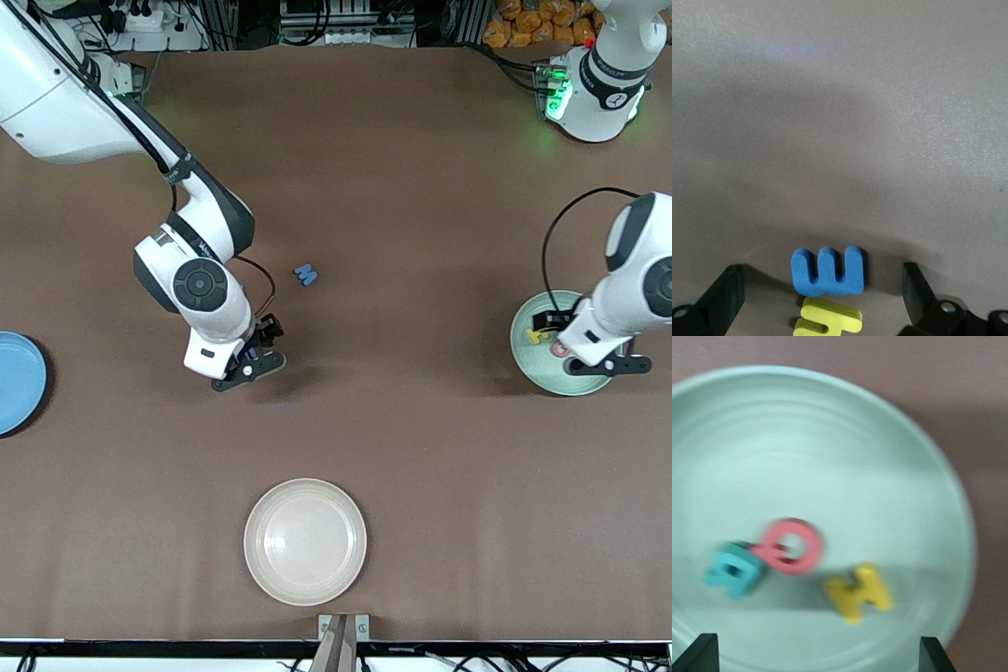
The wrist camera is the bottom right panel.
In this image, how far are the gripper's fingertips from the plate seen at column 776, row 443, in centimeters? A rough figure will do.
11 centimeters
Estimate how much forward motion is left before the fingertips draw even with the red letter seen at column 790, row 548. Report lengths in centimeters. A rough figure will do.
4 centimeters
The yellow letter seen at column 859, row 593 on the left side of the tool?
no
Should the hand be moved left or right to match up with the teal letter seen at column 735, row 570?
left
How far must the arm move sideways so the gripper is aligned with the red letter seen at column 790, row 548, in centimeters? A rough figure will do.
left: 2 centimeters
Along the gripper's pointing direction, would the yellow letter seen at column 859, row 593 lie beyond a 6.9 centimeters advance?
no
